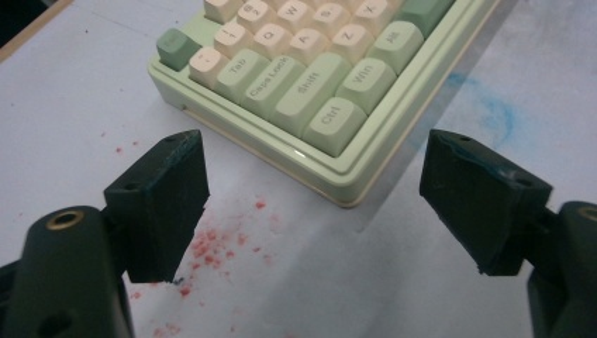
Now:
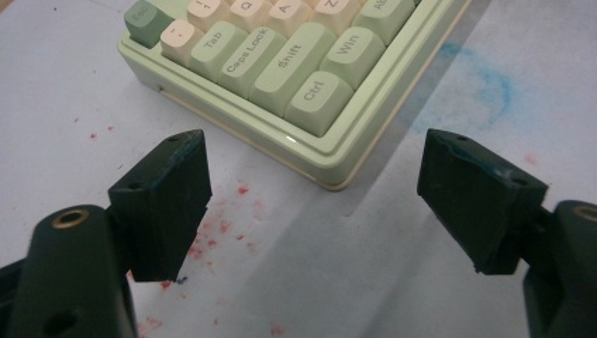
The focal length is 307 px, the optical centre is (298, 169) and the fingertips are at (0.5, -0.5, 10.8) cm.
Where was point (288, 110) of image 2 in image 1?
[307, 132]
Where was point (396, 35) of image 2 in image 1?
[406, 66]
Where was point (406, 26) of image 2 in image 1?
[416, 57]
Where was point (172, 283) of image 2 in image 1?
[190, 291]
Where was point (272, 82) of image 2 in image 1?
[292, 106]
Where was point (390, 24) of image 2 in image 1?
[401, 56]
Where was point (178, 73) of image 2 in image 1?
[202, 95]
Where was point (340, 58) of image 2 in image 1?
[355, 86]
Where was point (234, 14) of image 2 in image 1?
[257, 43]
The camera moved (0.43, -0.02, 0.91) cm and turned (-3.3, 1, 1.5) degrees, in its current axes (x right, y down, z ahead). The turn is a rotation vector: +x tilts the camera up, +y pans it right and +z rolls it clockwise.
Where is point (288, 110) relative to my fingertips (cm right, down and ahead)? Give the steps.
In image 1: (307, 132)
Lens distortion: small
Without the rotation = (307, 132) rotated by (3.3, -1, -1.5) degrees = (300, 114)
Parallax in x = 300 - 288 = 12 px
Pixels from centre = 300 - 298 = 2 px
Depth = (focal length * move right - pixels from centre * move ahead) / parallax = (307 * 0.43 - 2 * 0.91) / 12 = (132.01 - 1.82) / 12 = 130.19 / 12 = 10.8 cm
Right of the camera = (x - centre x) * depth / focal length = (288 - 298) * 10.8 / 307 = -0.4 cm
Down from the camera = (y - centre y) * depth / focal length = (110 - 169) * 10.8 / 307 = -2.1 cm
From the fingertips = (right, down, depth) - fingertips = (-0.4, -2.1, 10.8) - (0.5, -0.5, 10.8) = (-0.9, -1.6, 0.0) cm
Between the fingers? maybe
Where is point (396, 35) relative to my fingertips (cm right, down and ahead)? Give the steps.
In image 1: (406, 66)
Lens distortion: small
Without the rotation = (406, 66) rotated by (3.3, -1, -1.5) degrees = (399, 44)
Parallax in y = 44 - 35 = 9 px, too small to triangulate
Estimated depth: about 12.3 cm
Right of the camera = (x - centre x) * depth / focal length = (396 - 298) * 12.3 / 307 = 3.9 cm
Down from the camera = (y - centre y) * depth / focal length = (35 - 169) * 12.3 / 307 = -5.4 cm
From the fingertips = (right, down, depth) - fingertips = (3.9, -5.4, 12.3) - (0.5, -0.5, 10.8) = (3.4, -4.9, 1.5) cm
Between the fingers? no
